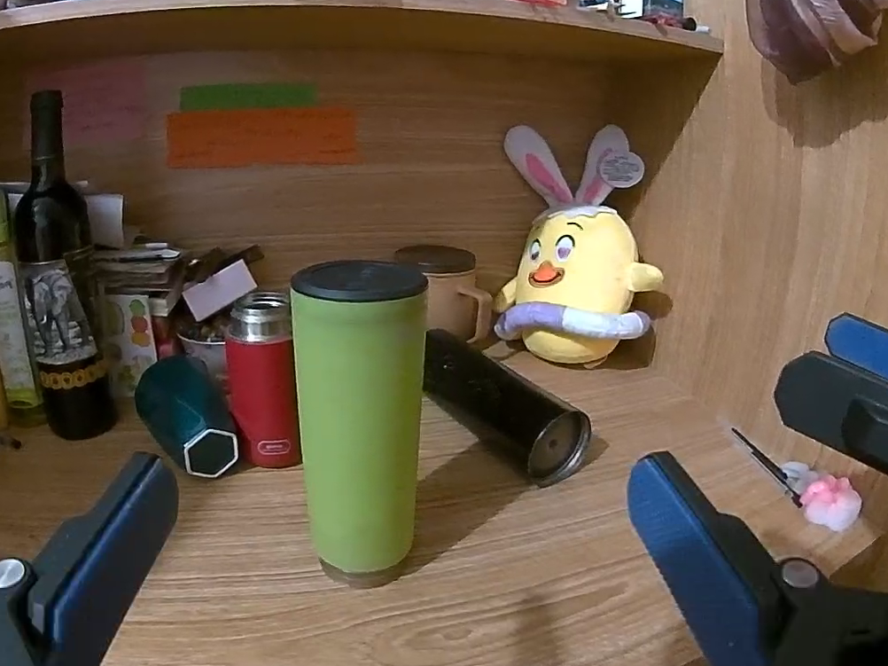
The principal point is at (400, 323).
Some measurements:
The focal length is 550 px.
With axes x right, y forward, z up, give the vector in inches that goes from the camera to the wine bottle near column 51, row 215.
=> (-11.1, 14.4, 2.7)
What is the camera-relative position of the green cup, in inches, with the axes x right, y forward, z up?
=> (-0.8, 9.2, -0.2)
quick one: x, y, z of the red flask from the camera in inches? axes x right, y forward, z up.
=> (-4.0, 14.7, -0.8)
